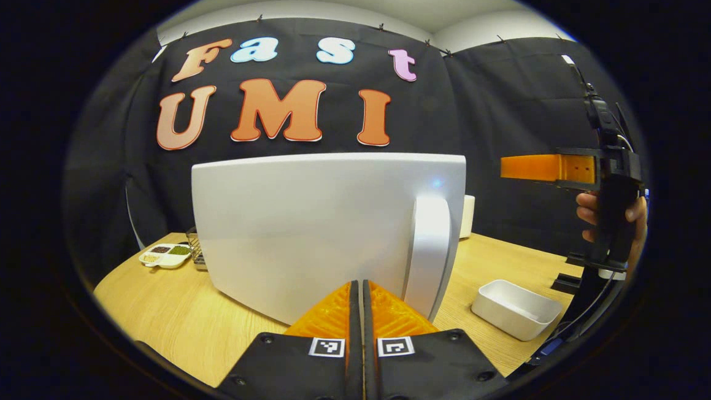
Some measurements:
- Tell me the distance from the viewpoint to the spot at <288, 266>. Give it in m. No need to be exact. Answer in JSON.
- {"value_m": 0.17}
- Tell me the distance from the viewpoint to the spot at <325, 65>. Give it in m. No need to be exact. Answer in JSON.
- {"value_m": 0.68}
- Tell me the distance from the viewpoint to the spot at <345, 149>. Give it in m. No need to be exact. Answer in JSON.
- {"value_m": 0.73}
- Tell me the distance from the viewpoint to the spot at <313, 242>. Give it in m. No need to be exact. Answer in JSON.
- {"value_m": 0.16}
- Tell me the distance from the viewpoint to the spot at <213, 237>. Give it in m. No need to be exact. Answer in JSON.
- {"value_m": 0.21}
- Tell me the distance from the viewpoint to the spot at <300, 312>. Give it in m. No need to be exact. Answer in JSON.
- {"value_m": 0.18}
